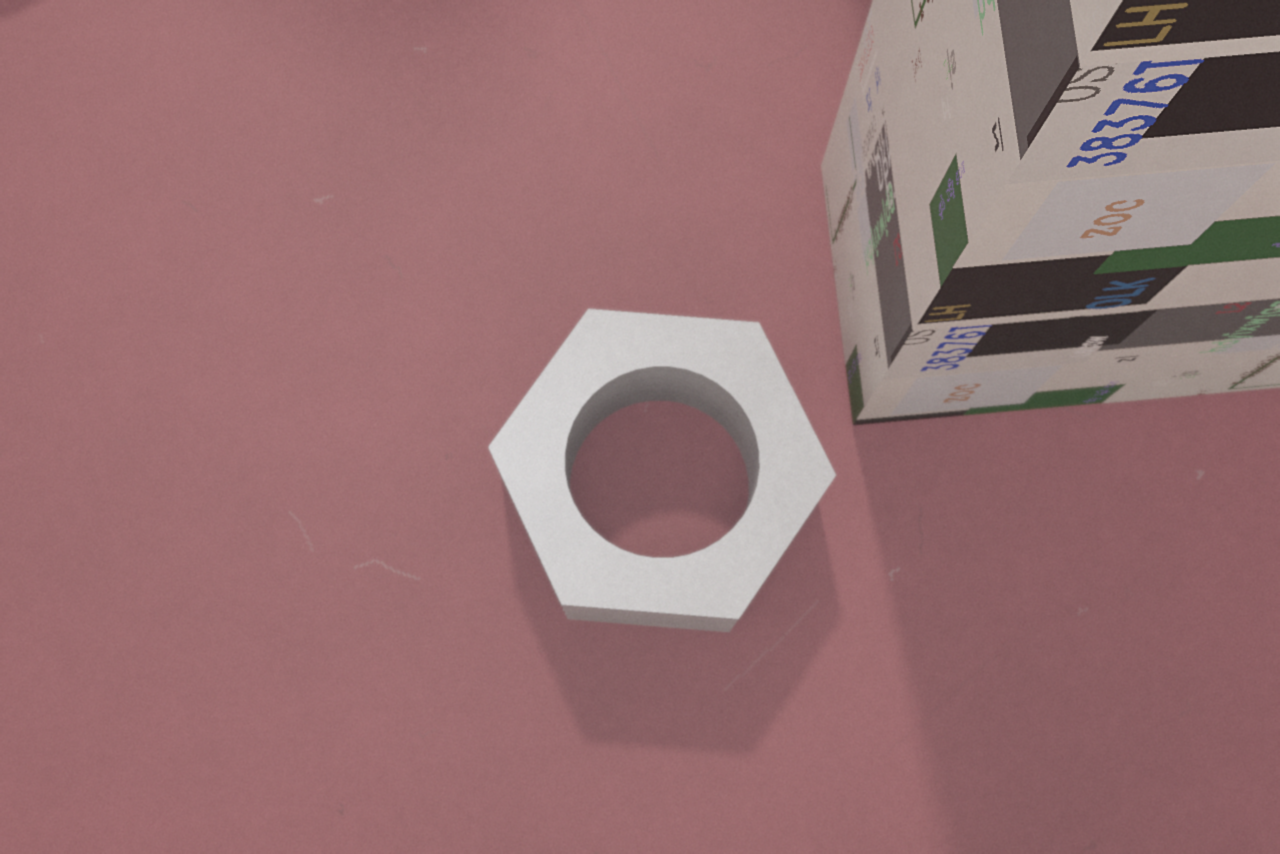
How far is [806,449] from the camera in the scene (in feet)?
0.705

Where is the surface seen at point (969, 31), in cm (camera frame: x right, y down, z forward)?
(2.9, -3.5, 14.7)

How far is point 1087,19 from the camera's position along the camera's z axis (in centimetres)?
11.4

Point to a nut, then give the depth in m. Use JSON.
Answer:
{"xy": [699, 379], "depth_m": 0.220}

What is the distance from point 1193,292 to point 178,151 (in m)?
0.144

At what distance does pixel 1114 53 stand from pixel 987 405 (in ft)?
0.389

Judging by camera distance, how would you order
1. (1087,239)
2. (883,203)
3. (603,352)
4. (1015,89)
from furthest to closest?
(603,352), (883,203), (1087,239), (1015,89)

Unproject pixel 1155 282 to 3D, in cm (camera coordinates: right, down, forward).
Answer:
(5.4, -1.5, 17.5)

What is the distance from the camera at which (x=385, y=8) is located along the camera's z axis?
249 mm

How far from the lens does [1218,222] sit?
156mm

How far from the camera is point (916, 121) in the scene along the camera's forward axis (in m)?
0.174

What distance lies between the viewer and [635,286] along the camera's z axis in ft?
0.789

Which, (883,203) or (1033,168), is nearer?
(1033,168)

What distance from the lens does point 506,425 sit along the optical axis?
8.48 inches

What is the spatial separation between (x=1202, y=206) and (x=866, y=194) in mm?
62

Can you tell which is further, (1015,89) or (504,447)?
(504,447)

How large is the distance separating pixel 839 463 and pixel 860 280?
0.098 feet

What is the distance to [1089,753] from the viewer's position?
22.7 centimetres
